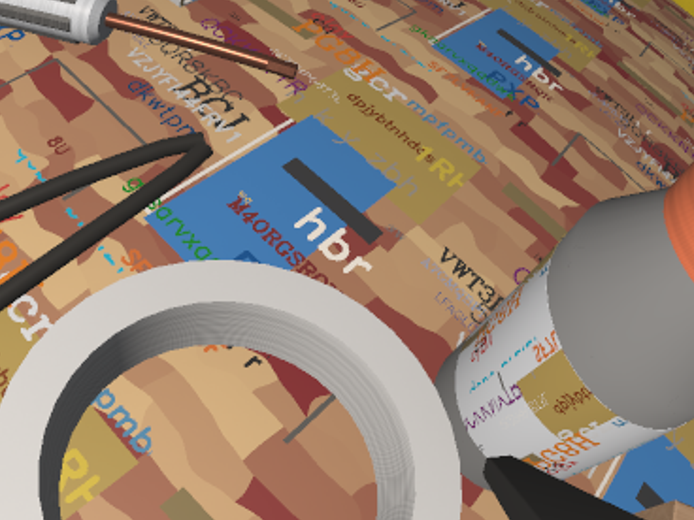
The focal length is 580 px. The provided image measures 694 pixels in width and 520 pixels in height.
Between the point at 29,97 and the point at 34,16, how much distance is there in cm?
3.2

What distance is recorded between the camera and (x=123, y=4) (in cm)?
21.1

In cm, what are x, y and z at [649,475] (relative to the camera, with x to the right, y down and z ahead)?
(9.7, 6.7, 16.0)

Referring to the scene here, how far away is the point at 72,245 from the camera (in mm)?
142

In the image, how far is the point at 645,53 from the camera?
313mm

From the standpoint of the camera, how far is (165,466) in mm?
126

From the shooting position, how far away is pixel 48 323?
0.135 m

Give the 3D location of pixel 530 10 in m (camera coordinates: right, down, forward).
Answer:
(0.106, -0.136, 0.296)

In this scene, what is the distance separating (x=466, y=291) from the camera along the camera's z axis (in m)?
0.177

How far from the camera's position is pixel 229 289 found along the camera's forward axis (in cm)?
12.8

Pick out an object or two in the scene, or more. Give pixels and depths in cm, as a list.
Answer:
- bottle (632, 319): 9.0 cm
- screwdriver (74, 12): 17.5 cm

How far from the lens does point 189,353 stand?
14.2cm

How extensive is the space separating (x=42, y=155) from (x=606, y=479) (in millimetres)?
198
